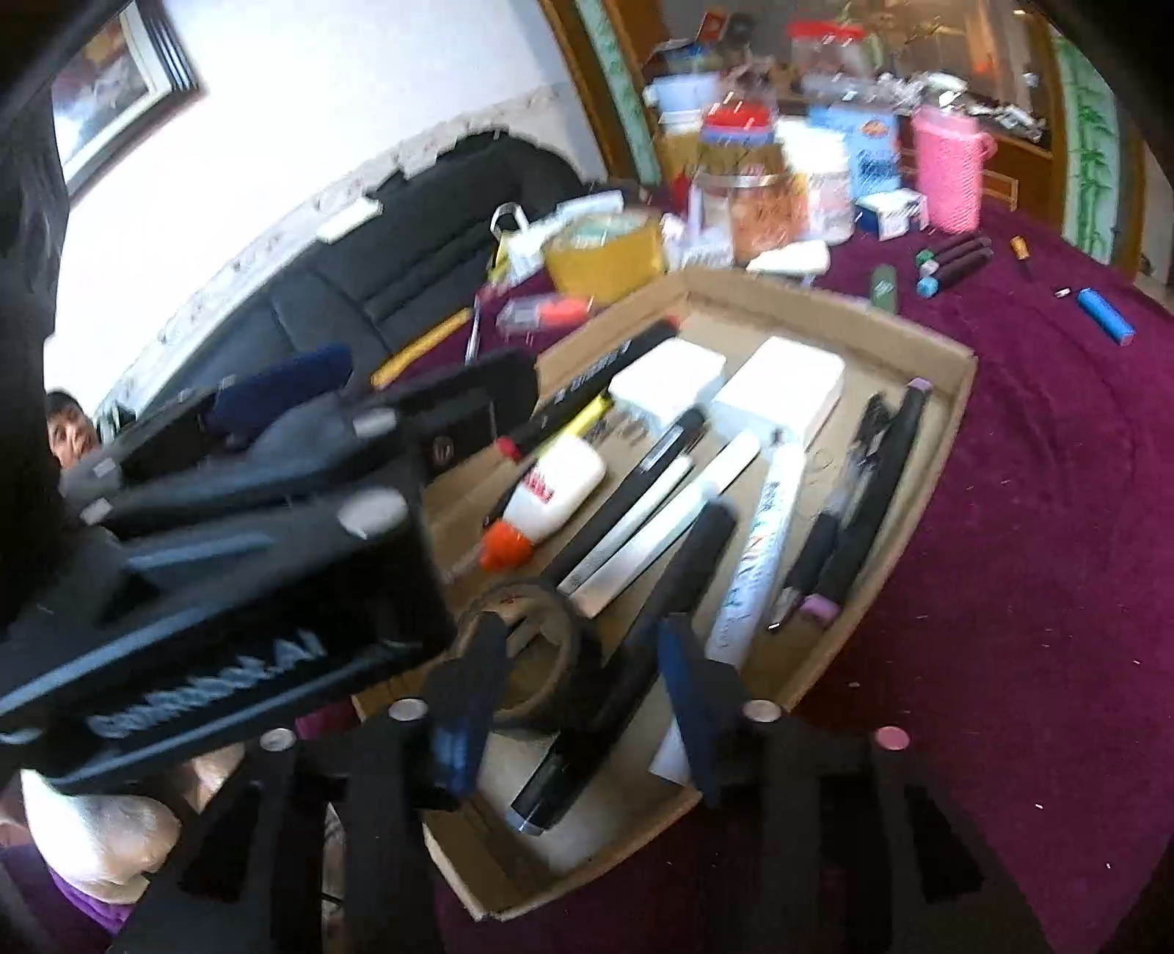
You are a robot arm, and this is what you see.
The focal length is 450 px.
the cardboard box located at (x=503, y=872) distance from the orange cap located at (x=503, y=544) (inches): 5.4
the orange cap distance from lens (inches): 7.8
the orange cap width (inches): 0.9
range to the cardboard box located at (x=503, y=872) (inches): 4.5
